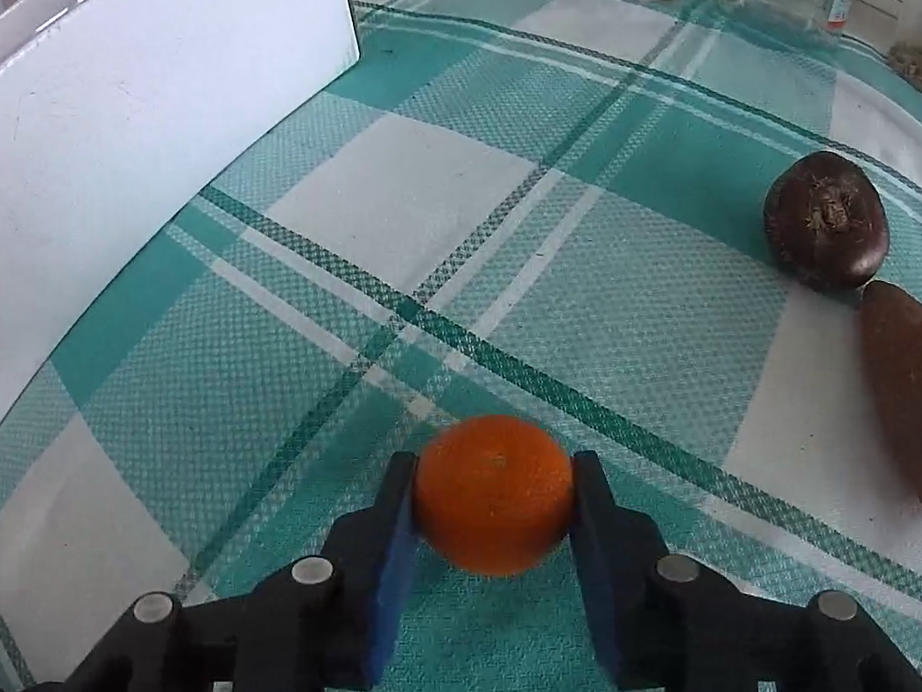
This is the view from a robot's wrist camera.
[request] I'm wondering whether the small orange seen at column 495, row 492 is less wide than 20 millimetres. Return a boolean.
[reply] false
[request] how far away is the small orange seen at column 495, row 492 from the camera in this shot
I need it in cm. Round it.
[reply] approx. 10 centimetres
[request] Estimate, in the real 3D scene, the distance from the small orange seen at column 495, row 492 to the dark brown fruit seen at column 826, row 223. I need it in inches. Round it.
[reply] approx. 5 inches
